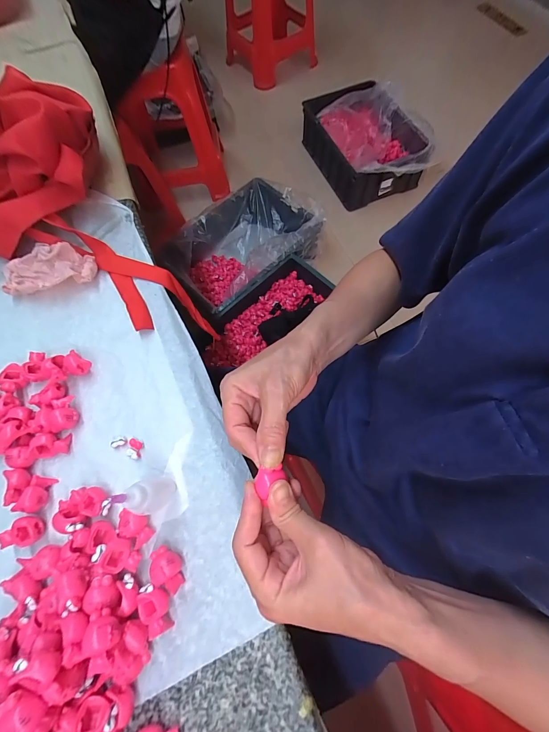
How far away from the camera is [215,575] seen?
0.273 metres

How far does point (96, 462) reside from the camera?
12.24 inches

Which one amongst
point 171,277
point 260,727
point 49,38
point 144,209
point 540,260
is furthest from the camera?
point 144,209

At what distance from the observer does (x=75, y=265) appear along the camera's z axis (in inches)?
14.74

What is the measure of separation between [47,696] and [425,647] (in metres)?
0.247

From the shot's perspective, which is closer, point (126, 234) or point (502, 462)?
point (502, 462)

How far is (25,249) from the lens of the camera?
388 millimetres

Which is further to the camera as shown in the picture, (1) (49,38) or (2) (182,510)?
(1) (49,38)

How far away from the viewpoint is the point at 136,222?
0.425 metres

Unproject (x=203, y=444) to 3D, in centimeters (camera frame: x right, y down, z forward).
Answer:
(-7.1, 7.9, 31.3)

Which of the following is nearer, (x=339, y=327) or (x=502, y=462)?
(x=502, y=462)

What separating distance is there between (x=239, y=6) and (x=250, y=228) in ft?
2.643

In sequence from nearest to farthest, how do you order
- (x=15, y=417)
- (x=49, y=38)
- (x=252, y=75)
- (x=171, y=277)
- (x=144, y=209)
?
(x=15, y=417)
(x=171, y=277)
(x=49, y=38)
(x=144, y=209)
(x=252, y=75)

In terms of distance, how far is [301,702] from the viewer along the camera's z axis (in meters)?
0.242

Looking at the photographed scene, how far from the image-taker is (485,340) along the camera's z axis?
19.4 centimetres

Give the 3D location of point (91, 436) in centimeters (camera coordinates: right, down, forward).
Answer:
(-18.8, 7.2, 31.9)

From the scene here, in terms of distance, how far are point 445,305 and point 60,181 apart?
438 millimetres

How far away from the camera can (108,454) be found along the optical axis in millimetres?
312

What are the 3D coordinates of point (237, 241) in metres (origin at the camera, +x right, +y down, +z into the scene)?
(-0.146, -0.493, 1.238)

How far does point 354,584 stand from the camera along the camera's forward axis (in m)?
0.182

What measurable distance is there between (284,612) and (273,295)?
0.949m

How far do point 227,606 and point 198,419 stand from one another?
16.4 centimetres

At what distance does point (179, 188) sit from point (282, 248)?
1.854ft
